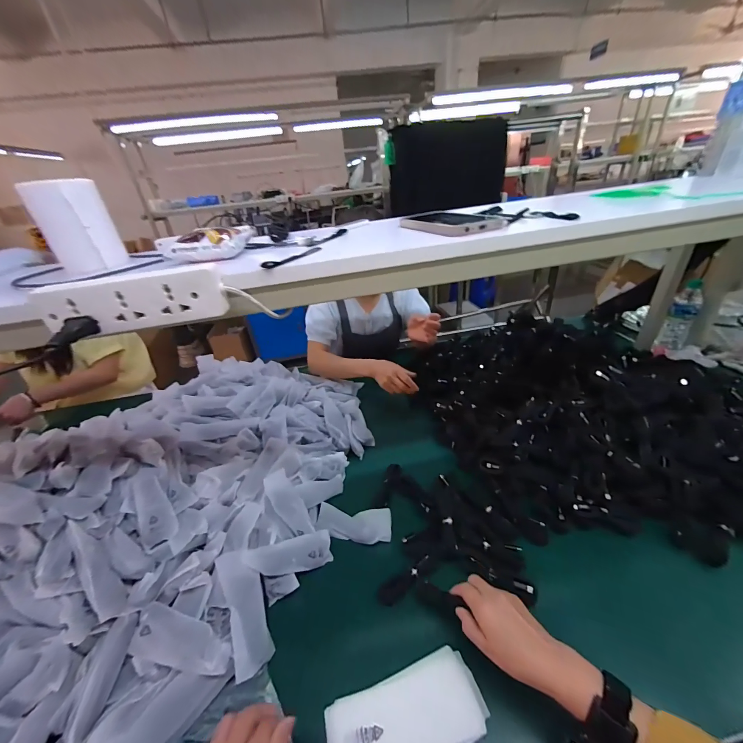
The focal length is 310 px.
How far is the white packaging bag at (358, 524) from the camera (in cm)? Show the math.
Opposite edges: (317, 521), (391, 527)
Actual span ~ 13.9 cm
Span in pixels = sqrt((391 - 317)**2 + (527 - 521)**2) = 74 px
Depth = focal length * actual span / span in pixels = 310 * 13.9 / 74 = 58.2 cm
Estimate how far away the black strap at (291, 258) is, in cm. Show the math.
Opposite edges: (261, 267), (320, 249)
Actual span ~ 7.4 cm
Span in pixels = sqrt((320 - 261)**2 + (267 - 249)**2) = 62 px
Depth = focal length * actual span / span in pixels = 310 * 7.4 / 62 = 37.0 cm
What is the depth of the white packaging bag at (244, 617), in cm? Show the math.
Opposite edges: (233, 551), (255, 673)
Actual span ~ 18.3 cm
Span in pixels = sqrt((255 - 233)**2 + (673 - 551)**2) = 124 px
Depth = focal length * actual span / span in pixels = 310 * 18.3 / 124 = 45.8 cm
